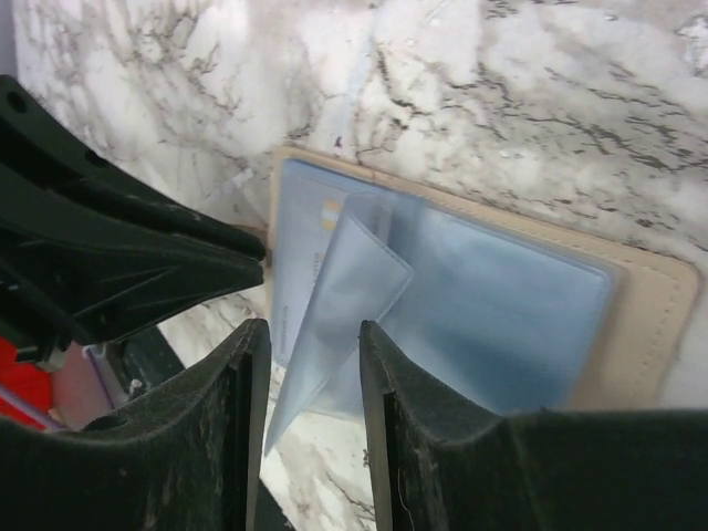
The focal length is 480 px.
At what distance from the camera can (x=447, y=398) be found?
8.5 cm

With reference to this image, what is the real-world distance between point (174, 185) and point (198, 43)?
0.289 feet

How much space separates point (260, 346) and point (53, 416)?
80.0 cm

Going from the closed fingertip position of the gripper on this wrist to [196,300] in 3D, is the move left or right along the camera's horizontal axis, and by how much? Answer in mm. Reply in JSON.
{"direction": "left", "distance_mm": 58}

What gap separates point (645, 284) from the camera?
0.397ft

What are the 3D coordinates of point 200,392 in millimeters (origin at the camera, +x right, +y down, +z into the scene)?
(-28, 23, 86)

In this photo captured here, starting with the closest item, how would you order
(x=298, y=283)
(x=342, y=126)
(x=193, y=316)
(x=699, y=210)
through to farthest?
(x=699, y=210)
(x=342, y=126)
(x=298, y=283)
(x=193, y=316)

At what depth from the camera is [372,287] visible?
16.2 centimetres

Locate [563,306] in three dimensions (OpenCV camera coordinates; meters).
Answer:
(0.057, 0.011, 0.133)

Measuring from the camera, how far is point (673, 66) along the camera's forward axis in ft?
0.359

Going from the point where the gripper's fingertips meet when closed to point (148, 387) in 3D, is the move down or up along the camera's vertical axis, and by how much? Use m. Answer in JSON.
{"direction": "down", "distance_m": 0.082}

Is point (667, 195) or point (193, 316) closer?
point (667, 195)

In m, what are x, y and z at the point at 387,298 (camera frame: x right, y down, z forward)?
(0.011, 0.011, 0.162)

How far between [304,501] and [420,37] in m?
0.230

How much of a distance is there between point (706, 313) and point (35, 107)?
222 millimetres

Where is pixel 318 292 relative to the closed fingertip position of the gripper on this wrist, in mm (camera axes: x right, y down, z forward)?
(0, -10, 24)

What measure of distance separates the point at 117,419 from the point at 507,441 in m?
0.062

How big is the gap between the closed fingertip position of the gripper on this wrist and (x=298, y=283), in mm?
58

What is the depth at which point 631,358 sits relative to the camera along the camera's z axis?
0.127 meters

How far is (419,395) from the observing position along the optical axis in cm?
8.6

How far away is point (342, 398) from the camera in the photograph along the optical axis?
197 mm

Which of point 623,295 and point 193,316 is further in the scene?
point 193,316

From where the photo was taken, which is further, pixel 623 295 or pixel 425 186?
pixel 425 186

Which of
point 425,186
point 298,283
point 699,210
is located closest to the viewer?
point 699,210

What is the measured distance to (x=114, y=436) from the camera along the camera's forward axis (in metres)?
0.060

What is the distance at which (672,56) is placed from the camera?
0.109 m

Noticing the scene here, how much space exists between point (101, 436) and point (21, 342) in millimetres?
162
